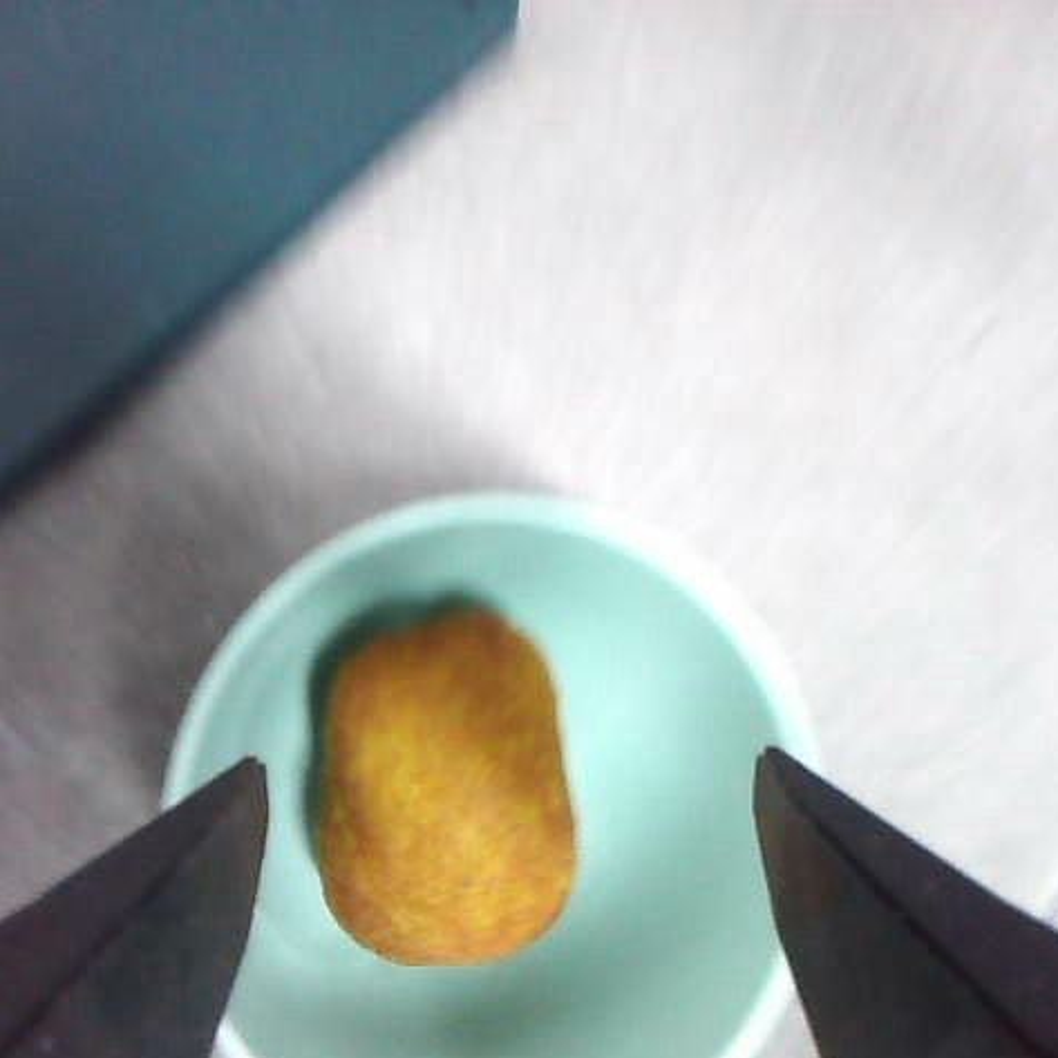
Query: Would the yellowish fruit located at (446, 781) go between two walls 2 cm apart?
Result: No
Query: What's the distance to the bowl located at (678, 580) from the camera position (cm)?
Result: 20.9 cm
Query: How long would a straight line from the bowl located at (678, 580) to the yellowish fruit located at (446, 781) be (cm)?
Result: 6.2 cm
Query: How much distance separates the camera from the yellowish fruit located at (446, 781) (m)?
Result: 0.195 m
